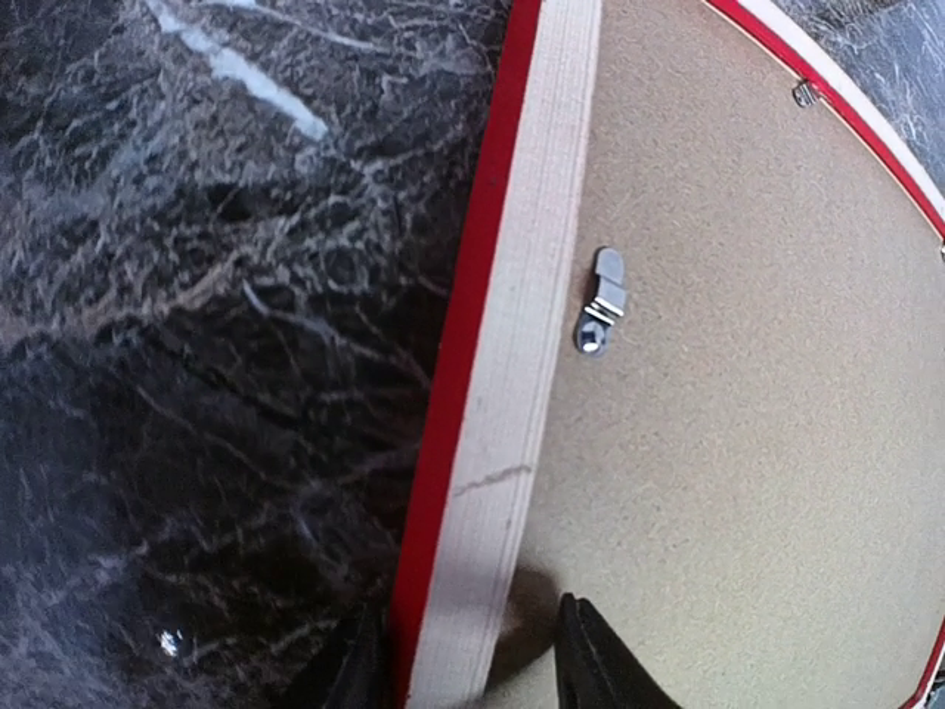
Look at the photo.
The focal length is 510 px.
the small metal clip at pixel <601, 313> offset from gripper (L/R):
Right: 2.8 centimeters
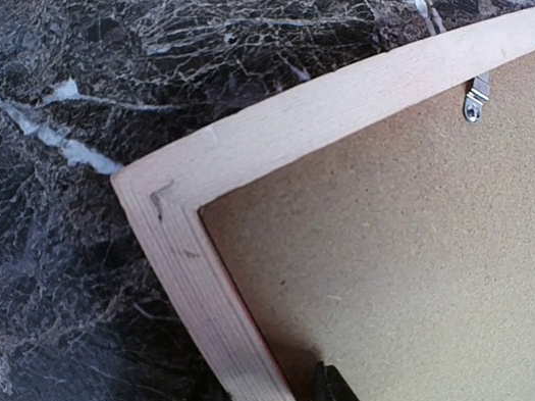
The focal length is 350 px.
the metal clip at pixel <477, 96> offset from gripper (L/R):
Right: 7.1 centimeters
